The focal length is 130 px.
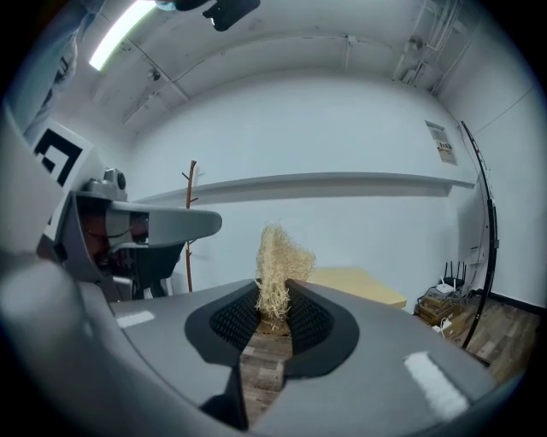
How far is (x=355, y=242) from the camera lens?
0.93 metres

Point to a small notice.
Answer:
[442,141]

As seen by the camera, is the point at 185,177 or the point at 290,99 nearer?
the point at 290,99

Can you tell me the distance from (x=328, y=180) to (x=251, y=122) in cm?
87.3

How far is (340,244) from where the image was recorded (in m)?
0.95

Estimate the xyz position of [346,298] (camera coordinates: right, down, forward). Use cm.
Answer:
(4.4, 5.0, 6.6)

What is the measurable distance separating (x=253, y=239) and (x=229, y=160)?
0.73 metres

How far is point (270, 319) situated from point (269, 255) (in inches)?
2.05

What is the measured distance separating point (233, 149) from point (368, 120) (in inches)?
48.56

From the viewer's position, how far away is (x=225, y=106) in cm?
111.6

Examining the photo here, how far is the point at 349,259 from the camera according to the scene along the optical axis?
92.0 centimetres

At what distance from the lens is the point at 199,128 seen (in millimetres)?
1158

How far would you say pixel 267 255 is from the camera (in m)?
0.11

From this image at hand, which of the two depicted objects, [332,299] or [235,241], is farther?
[235,241]

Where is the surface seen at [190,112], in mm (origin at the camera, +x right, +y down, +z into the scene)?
(-1110, -1384, 1233)

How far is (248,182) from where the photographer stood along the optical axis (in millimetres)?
1059

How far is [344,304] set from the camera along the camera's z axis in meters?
0.06

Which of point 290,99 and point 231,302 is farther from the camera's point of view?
point 290,99
